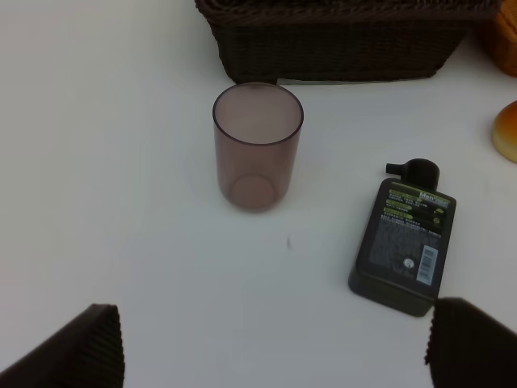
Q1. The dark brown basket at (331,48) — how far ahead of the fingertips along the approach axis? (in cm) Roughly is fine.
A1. The dark brown basket at (331,48): 40 cm.

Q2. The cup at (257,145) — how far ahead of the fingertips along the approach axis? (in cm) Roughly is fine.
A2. The cup at (257,145): 24 cm.

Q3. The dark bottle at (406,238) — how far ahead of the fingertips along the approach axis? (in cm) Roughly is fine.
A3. The dark bottle at (406,238): 24 cm.

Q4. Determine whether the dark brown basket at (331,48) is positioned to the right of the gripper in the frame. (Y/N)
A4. Y

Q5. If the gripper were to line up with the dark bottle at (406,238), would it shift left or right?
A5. Right, that's it.

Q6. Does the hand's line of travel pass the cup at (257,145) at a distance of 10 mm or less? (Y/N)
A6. N

